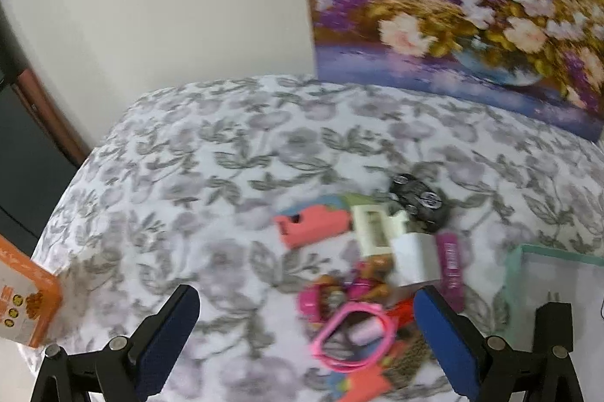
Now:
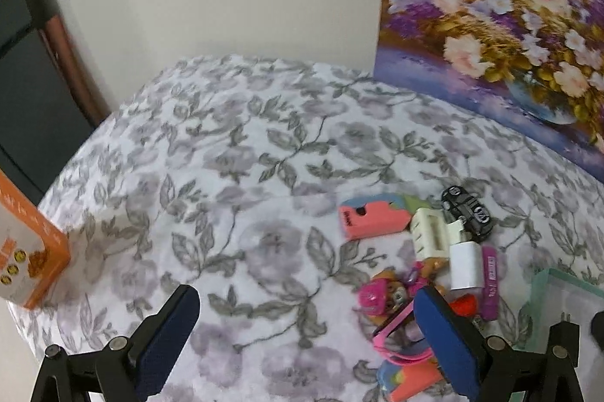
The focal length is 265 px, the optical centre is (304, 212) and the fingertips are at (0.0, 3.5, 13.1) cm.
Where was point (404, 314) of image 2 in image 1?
[339, 320]
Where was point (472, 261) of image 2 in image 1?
[418, 253]
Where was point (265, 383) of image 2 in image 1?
[224, 394]
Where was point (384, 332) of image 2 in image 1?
[320, 339]
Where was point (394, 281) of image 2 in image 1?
[329, 286]
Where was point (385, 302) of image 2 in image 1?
[319, 308]
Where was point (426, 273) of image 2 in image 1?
[367, 273]
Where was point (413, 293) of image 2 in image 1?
[357, 295]
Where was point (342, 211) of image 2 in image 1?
[278, 222]
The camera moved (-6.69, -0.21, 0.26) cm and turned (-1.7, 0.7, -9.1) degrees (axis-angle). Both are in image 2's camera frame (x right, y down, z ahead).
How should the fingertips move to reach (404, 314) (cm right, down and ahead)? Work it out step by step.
Match in image 1: (339, 320)
Lens distortion: too large to triangulate
Estimated depth ~ 18.1 cm
Right of the camera ~ 7.6 cm
Down from the camera ~ 7.8 cm
Offset = (right, down, depth) - fingertips = (7.6, 7.8, 18.1) - (0.0, 3.5, 13.1) = (7.6, 4.3, 5.0) cm
Between the fingers? no
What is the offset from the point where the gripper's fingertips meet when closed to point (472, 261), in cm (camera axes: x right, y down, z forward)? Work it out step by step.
Match in image 1: (418, 253)
Lens distortion: too large to triangulate
Estimated depth ~ 19.9 cm
Right of the camera ~ 14.9 cm
Down from the camera ~ 4.3 cm
Offset = (right, down, depth) - fingertips = (14.9, 4.3, 19.9) - (0.0, 3.5, 13.1) = (14.9, 0.8, 6.8) cm
Between the fingers? no
